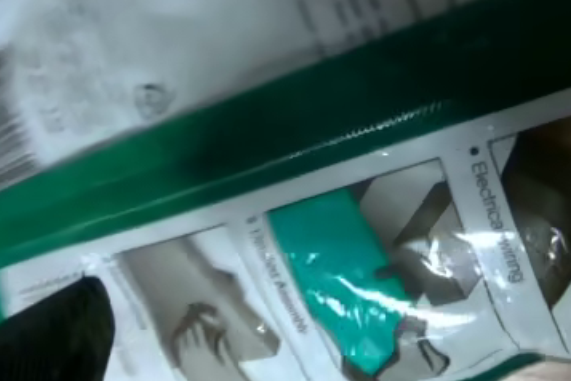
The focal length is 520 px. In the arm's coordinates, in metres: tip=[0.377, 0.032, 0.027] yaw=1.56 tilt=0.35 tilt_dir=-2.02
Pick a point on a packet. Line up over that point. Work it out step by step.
Packet: pixel (339, 237)
Where the gripper would land: (380, 282)
Gap right in the image ≈ -0.009 m
Gap up in the image ≈ 0.009 m
Image right, in the arm's axes = (cos(yaw), sin(yaw)) = (cos(1.56), sin(1.56)) = (0.011, 1.000)
Image up, in the arm's axes = (-sin(yaw), cos(yaw)) = (-1.000, 0.011)
Move = gap right × image right + gap up × image up = -0.009 × (0.011, 1.000) + 0.009 × (-1.000, 0.011) = (-0.009, -0.009) m
Goal = tip + move = (0.377, 0.032) + (-0.009, -0.009) = (0.368, 0.023) m
Length of the move = √((-0.009)² + (-0.009)²) = 0.013 m
Lined up before moving (within 0.02 m)? 0.013 < 0.02, so yes
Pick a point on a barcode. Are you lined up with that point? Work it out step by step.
Barcode: pixel (5, 162)
Where the gripper would land: (380, 282)
Gap right in the image ≈ -0.110 m
Gap up in the image ≈ 0.012 m
Image right, in the arm's axes = (cos(yaw), sin(yaw)) = (cos(1.56), sin(1.56)) = (0.011, 1.000)
Image up, in the arm's axes = (-sin(yaw), cos(yaw)) = (-1.000, 0.011)
Move = gap right × image right + gap up × image up = -0.110 × (0.011, 1.000) + 0.012 × (-1.000, 0.011) = (-0.013, -0.110) m
Goal = tip + move = (0.377, 0.032) + (-0.013, -0.110) = (0.364, -0.078) m
Length of the move = √((-0.013)² + (-0.110)²) = 0.111 m
Lined up (within 0.02 m)? 0.111 ≥ 0.02, so no
